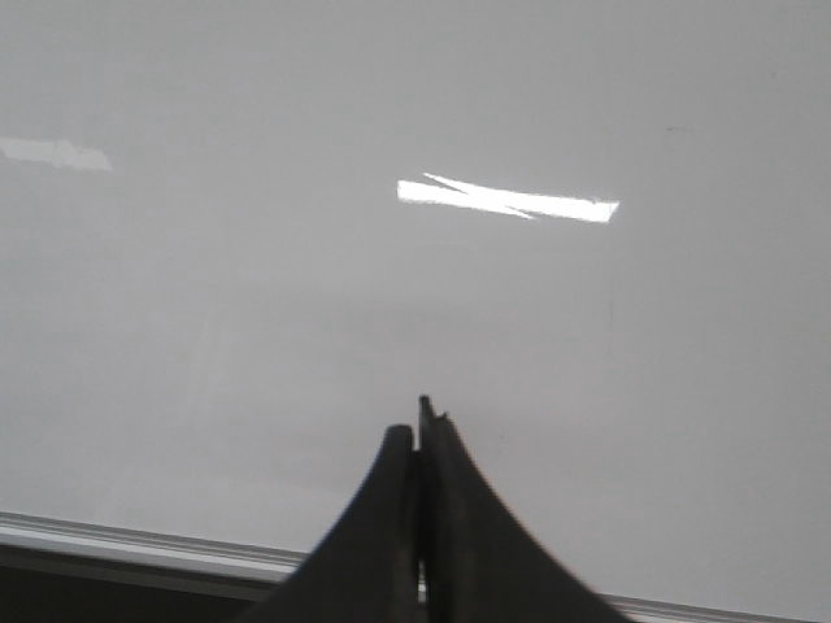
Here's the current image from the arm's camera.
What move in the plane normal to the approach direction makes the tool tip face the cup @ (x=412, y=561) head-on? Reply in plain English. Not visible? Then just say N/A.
N/A
Find the bottom rail and give the pixel. Not visible? Then just say N/A.
(x=157, y=543)
